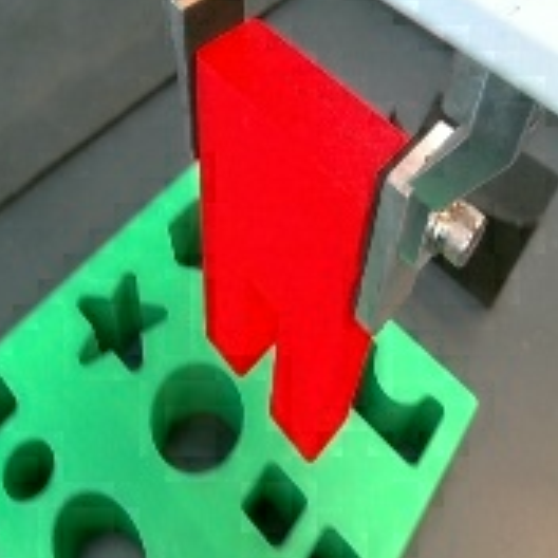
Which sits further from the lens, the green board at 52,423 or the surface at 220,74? The green board at 52,423.
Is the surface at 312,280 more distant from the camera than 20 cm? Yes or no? No.
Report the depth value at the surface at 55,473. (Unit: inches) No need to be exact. ~10 in.
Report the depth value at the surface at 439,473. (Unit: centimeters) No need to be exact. ~28 cm.
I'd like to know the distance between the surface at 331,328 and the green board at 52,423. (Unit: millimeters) ~191 mm.
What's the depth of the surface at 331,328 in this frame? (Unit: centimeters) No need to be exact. ~15 cm.
